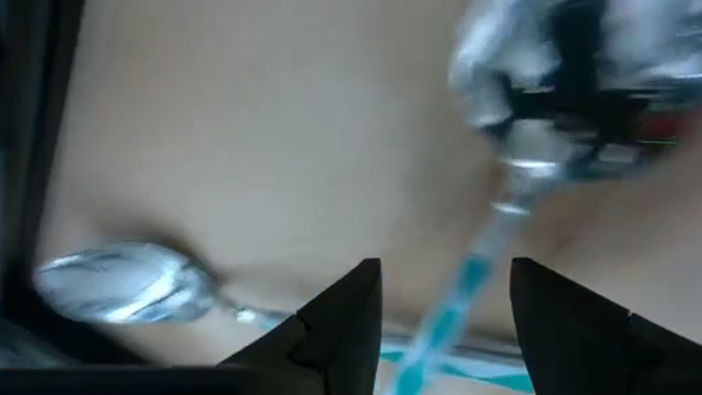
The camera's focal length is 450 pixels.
Aiming the tool tip at the shiny spoon bowl at column 118, row 284 without moving forward requires 0.108 m left and 0.022 m down.
Aiming the tool tip at the light-blue-handled spoon at column 460, row 310 without moving forward requires 0.005 m right and 0.015 m down.
From the viewpoint of this photo, the shiny spoon bowl at column 118, row 284 is 0.150 m away.
Measured along the approach axis, the fingertips are short of the light-blue-handled spoon at column 460, row 310 by 0.009 m.
